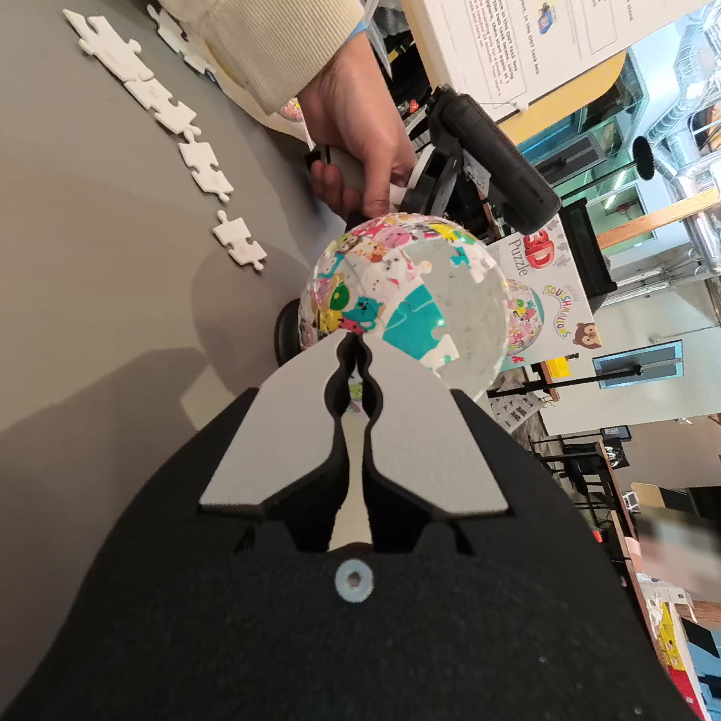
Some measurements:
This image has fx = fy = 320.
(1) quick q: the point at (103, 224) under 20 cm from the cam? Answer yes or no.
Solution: Yes
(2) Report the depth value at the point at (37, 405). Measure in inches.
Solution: 4.2 in
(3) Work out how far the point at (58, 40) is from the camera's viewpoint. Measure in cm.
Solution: 14.5 cm
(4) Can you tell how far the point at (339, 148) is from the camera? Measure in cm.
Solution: 26.7 cm
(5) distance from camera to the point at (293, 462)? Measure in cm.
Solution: 7.2 cm
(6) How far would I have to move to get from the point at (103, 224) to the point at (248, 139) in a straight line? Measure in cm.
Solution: 15.0 cm
